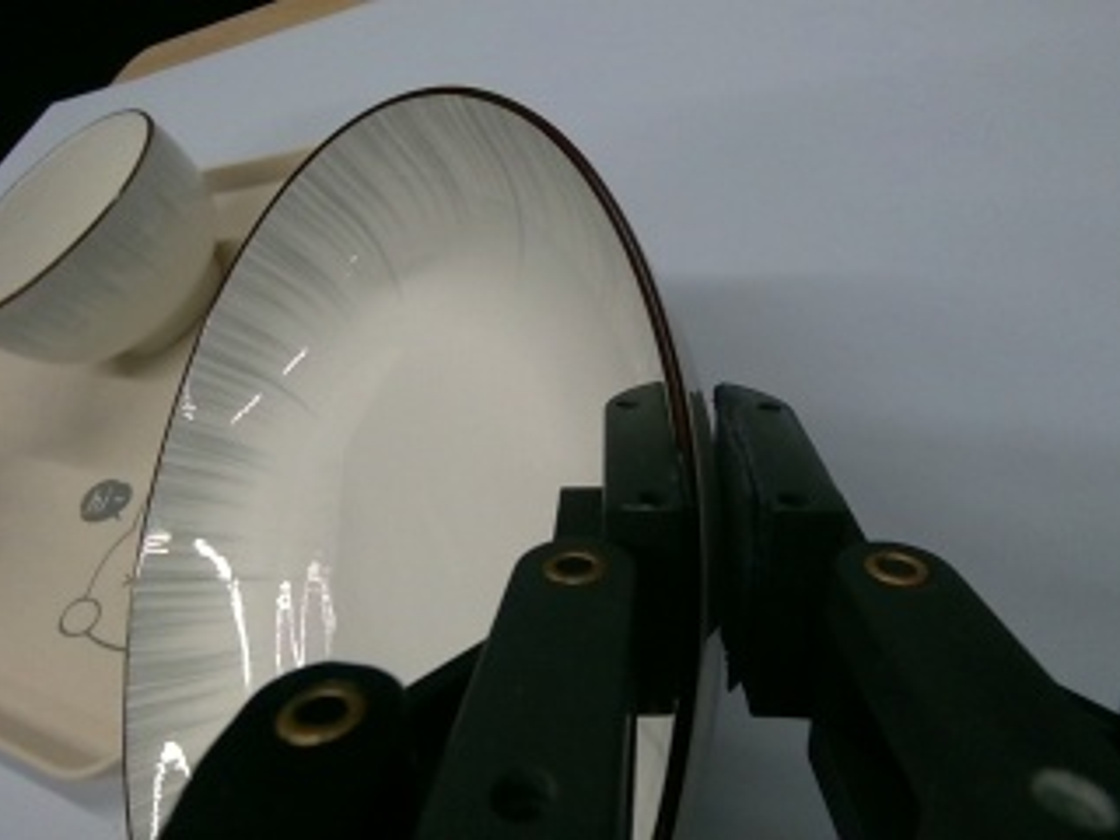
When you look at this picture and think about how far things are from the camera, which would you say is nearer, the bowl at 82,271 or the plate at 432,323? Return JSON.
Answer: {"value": "plate"}
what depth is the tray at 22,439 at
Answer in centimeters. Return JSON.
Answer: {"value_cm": 35.3}
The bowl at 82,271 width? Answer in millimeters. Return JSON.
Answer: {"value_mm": 99}
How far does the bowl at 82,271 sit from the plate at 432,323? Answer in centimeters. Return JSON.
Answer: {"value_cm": 17.8}
